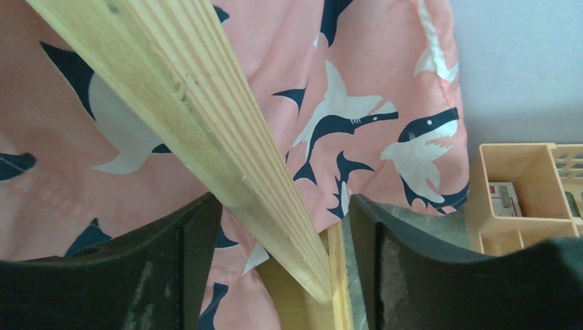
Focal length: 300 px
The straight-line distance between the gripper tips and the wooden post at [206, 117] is 7.3 cm.
